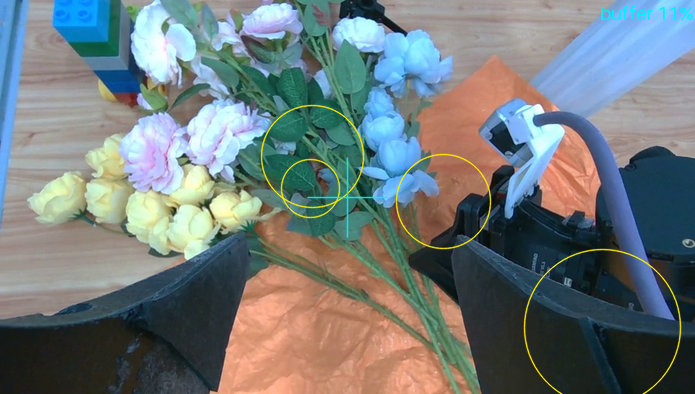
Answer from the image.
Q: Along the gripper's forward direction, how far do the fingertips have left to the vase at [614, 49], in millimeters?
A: 246 mm.
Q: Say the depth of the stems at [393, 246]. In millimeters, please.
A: 371 mm.
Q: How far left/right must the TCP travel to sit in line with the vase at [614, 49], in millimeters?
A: Right 253 mm.
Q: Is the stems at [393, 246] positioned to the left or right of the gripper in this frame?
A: Right.
